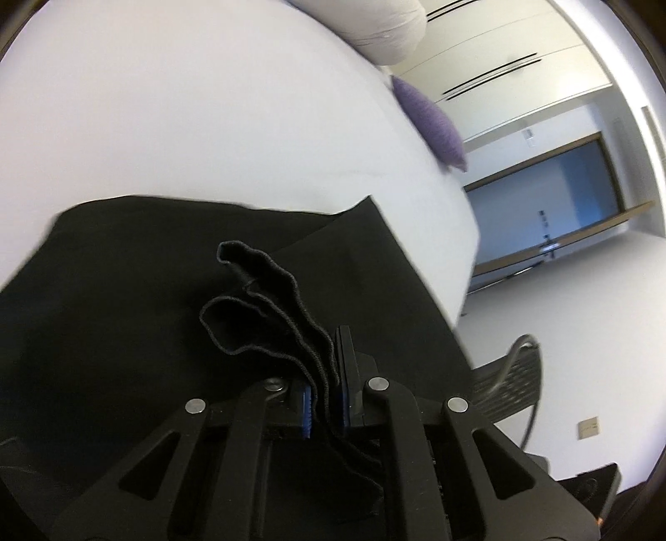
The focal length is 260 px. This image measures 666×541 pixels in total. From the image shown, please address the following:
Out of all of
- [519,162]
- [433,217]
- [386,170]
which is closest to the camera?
[386,170]

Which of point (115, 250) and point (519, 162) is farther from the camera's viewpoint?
point (519, 162)

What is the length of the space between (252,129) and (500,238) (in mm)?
3363

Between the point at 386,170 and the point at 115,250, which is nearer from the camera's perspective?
the point at 115,250

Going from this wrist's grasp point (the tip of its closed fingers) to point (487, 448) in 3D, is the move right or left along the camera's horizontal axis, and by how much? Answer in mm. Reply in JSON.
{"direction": "right", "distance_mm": 44}

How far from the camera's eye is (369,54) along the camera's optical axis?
29.12 inches

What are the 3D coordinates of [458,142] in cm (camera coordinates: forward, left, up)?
(89.9, -55.8, 54.0)

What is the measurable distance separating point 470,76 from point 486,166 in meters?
1.16

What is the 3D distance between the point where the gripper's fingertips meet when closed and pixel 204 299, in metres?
0.07

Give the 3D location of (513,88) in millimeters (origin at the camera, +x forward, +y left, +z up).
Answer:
(1778, -2109, 2047)

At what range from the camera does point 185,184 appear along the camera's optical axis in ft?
0.56

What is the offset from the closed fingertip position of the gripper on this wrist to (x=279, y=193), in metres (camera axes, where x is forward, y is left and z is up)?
(0.117, 0.047, 0.111)

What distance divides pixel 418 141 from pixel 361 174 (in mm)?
651

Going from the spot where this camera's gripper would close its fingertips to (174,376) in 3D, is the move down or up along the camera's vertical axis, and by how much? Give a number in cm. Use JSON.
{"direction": "down", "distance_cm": 2.3}

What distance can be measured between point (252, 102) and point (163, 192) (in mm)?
180

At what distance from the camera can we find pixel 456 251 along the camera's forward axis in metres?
0.74

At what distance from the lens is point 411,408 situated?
0.209 ft

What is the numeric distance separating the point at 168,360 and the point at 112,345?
35 mm

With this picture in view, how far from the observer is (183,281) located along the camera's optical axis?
0.14 metres

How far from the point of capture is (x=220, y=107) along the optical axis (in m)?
0.22

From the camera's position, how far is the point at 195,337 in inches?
5.06

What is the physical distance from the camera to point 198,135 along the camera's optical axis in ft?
0.63

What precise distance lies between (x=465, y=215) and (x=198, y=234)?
1245 millimetres

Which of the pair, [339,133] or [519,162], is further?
[519,162]

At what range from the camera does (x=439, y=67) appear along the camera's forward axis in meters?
2.18

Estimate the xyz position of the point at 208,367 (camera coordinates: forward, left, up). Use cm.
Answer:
(12.5, 6.6, -5.4)

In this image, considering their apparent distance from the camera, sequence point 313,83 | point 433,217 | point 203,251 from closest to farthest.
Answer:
1. point 203,251
2. point 313,83
3. point 433,217
